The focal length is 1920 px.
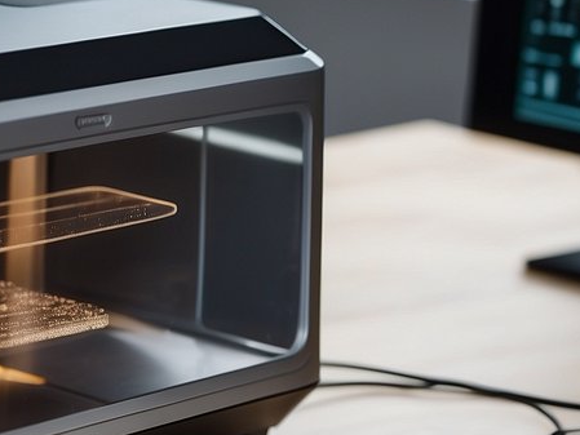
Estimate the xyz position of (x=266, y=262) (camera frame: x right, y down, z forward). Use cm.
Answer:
(-1, 3, 122)

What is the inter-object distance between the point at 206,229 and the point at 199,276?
0.03m

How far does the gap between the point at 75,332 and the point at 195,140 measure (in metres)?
0.14

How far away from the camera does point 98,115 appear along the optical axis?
42.0 inches

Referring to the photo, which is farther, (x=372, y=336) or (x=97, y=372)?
(x=372, y=336)

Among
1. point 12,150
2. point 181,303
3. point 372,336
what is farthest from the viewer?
point 372,336

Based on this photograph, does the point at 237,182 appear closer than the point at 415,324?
Yes

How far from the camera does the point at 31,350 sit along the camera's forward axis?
1151 mm

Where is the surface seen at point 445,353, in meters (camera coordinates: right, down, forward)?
(0.12, 0.10, 1.47)

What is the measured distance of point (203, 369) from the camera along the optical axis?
119 cm

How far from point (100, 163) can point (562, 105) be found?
28.5 inches

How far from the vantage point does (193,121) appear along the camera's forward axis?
1121 mm

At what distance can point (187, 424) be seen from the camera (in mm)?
1162

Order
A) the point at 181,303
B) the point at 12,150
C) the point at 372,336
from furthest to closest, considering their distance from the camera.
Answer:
1. the point at 372,336
2. the point at 181,303
3. the point at 12,150

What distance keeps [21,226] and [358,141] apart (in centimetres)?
104

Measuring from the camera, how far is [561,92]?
175 centimetres

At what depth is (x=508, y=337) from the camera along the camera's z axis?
1.52 meters

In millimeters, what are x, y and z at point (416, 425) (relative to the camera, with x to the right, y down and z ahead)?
(86, 141, 1312)

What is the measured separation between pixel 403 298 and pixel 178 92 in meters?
0.53

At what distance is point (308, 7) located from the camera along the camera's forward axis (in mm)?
2877

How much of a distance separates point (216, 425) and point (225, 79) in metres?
0.22

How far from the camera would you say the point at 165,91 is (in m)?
1.10
